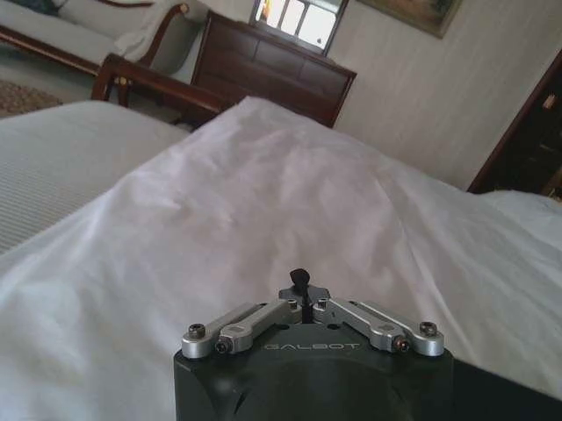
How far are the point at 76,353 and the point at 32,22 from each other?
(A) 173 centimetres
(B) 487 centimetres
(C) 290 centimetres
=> (C) 290 centimetres
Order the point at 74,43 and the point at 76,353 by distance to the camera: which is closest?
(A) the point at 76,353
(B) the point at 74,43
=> (A) the point at 76,353
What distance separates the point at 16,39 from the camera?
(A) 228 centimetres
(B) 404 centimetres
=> (A) 228 centimetres
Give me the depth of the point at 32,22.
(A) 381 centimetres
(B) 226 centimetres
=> (B) 226 centimetres
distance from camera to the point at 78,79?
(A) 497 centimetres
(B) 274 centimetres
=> (B) 274 centimetres
